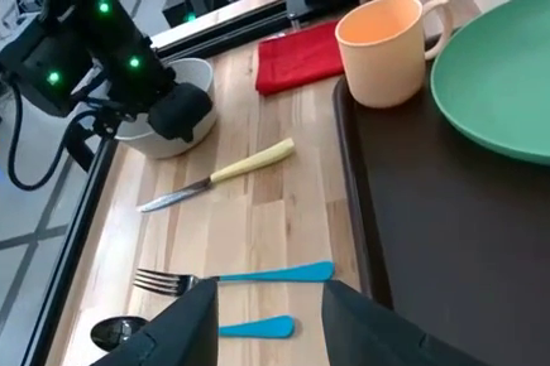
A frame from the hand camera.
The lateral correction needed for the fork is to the left.
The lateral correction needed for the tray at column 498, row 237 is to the right.
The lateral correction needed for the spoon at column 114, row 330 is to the left.
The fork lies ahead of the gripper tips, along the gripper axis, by eleven inches.
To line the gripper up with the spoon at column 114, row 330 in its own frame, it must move seven inches down.
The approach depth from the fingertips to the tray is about eight inches.
